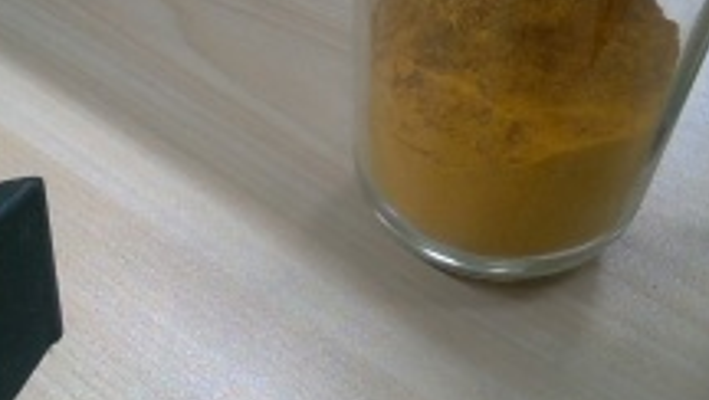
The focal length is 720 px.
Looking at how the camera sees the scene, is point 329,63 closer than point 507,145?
No

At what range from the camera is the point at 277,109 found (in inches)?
8.33

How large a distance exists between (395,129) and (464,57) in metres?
0.027

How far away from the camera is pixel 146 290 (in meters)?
0.168

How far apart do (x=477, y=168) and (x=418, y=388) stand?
0.048m

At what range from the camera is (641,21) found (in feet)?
0.392

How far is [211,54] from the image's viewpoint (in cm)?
22.9

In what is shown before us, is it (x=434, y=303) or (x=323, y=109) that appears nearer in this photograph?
(x=434, y=303)

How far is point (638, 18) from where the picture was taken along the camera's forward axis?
0.119m

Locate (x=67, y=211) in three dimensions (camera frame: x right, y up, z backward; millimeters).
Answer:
(-75, -3, -184)

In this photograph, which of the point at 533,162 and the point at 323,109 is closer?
the point at 533,162

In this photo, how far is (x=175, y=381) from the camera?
0.502 ft

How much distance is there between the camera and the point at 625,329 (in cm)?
16.4

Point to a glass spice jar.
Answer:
(530, 86)

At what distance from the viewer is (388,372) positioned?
156mm

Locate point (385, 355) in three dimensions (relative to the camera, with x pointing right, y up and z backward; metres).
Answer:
(0.007, -0.034, -0.159)

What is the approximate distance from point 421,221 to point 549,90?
0.048 meters
